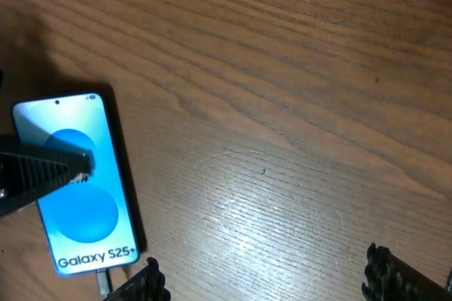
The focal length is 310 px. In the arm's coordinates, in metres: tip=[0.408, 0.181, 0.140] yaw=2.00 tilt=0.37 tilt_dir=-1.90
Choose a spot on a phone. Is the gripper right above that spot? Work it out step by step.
Phone: at (62, 122)
Going straight down, the gripper lands at: (310, 184)
Error right in the picture ~ -0.205 m
Error up in the picture ~ 0.045 m
Picture right, in the arm's axes = (cos(yaw), sin(yaw)) = (cos(2.00), sin(2.00)) = (-0.416, 0.909)
Picture up, in the arm's axes = (-sin(yaw), cos(yaw)) = (-0.909, -0.416)
Move = error right * picture right + error up * picture up = -0.205 * (-0.416, 0.909) + 0.045 * (-0.909, -0.416) = (0.044, -0.205) m
Goal = tip + move = (0.408, 0.181) + (0.044, -0.205) = (0.452, -0.024) m
Length of the move = sqrt(0.044**2 + (-0.205)**2) = 0.210 m
Lined up (within 0.02 m)? 0.210 >= 0.02, so no
